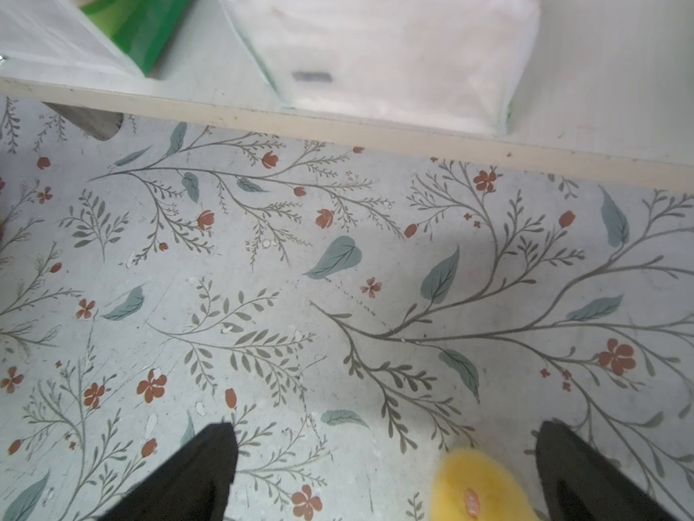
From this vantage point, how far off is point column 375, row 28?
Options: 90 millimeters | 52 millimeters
90 millimeters
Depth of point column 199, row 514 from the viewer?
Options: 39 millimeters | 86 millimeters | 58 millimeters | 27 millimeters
86 millimeters
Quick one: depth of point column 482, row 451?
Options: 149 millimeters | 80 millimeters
149 millimeters
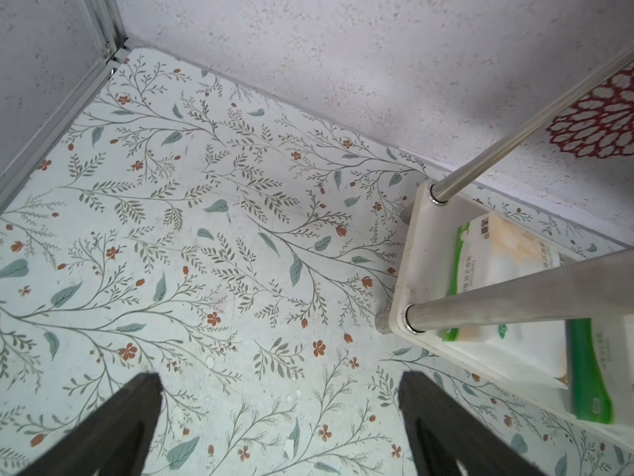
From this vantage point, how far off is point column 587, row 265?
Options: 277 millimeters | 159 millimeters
159 millimeters
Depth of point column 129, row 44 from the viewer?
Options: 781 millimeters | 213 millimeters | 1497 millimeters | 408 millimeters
408 millimeters
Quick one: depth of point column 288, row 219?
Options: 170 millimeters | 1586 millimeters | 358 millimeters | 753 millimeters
358 millimeters
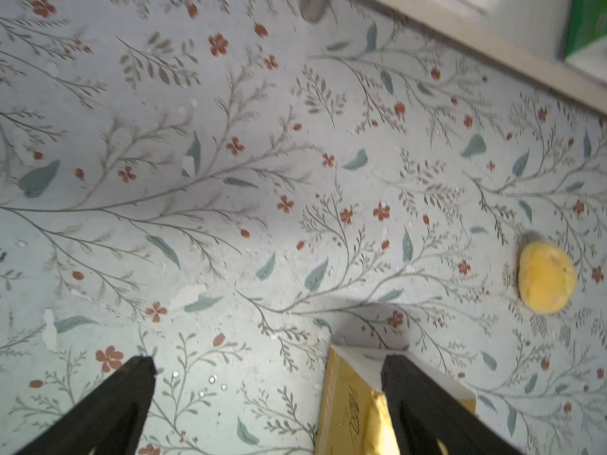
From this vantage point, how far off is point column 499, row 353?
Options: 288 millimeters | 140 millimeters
288 millimeters
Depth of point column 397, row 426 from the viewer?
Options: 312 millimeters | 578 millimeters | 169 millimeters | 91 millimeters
91 millimeters
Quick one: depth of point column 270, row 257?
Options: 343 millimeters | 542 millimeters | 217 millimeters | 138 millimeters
217 millimeters
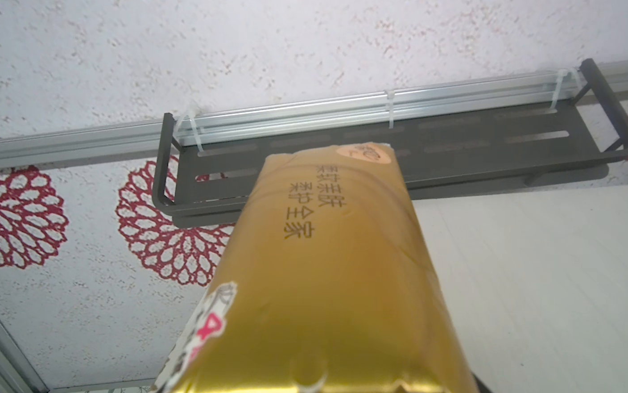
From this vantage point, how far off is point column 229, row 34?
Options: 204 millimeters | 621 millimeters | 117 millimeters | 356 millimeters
356 millimeters
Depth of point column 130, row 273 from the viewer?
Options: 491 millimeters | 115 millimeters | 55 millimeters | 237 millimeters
491 millimeters
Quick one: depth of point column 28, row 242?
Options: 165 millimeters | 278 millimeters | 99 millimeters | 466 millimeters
466 millimeters
